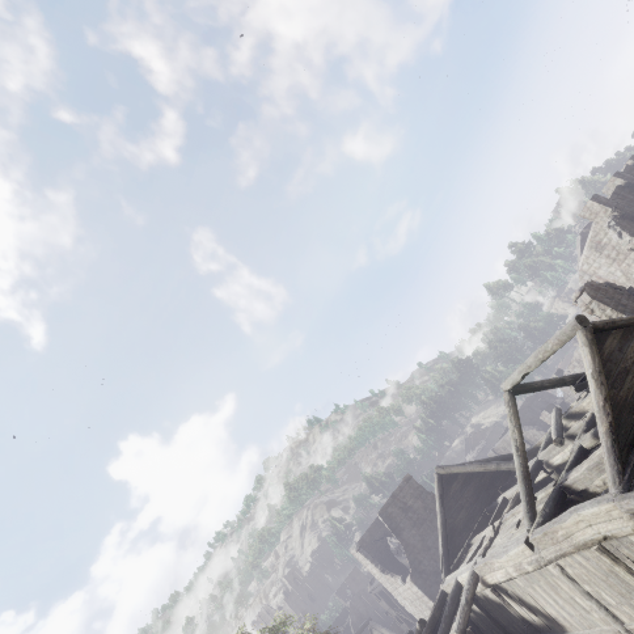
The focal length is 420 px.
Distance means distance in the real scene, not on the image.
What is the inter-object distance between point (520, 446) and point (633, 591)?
502 centimetres

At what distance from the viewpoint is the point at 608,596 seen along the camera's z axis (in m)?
12.4

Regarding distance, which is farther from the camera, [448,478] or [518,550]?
[448,478]

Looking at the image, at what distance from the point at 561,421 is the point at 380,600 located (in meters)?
36.9

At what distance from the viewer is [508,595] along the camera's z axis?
16393mm

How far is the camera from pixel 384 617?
69032 millimetres

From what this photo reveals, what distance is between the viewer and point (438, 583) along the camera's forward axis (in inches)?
1136

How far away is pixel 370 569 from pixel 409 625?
16.6 m

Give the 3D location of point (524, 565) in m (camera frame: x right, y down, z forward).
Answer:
(6.90, 8.30, 14.48)

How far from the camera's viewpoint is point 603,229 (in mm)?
30438

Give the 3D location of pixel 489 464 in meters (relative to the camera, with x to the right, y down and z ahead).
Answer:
(9.14, 7.88, 23.01)

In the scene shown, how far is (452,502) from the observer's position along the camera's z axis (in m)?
23.7

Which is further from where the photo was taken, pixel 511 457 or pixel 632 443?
pixel 511 457

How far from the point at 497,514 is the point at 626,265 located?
2098 centimetres

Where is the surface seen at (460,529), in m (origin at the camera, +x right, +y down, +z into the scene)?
(7.54, 11.29, 22.76)

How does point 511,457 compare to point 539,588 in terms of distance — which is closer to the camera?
point 539,588

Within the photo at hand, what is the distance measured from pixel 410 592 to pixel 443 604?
11.3 metres

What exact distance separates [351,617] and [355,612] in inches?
40.1

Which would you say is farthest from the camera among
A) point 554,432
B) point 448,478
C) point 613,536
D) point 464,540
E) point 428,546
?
point 428,546

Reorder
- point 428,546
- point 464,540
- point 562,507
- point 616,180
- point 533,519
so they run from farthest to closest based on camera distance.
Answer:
point 616,180 > point 428,546 > point 464,540 > point 562,507 > point 533,519

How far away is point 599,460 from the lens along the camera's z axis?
1296cm

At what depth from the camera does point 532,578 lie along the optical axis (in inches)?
581

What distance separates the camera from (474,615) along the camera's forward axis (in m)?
19.7
